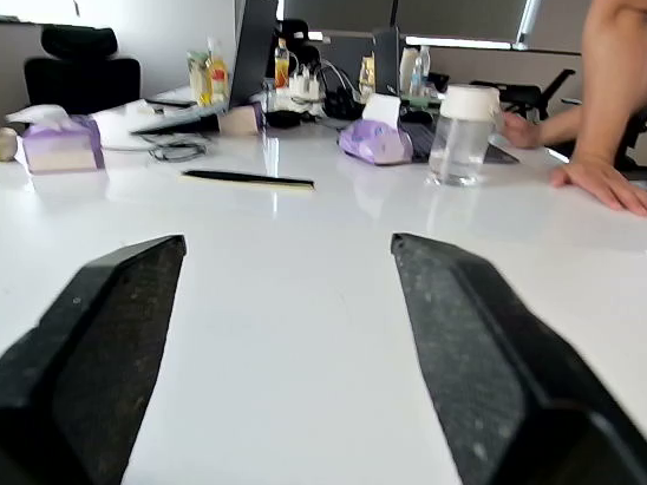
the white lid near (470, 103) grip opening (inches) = 2.0
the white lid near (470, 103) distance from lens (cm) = 54.5
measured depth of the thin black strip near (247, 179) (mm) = 577
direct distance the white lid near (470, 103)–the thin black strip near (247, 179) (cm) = 36.3
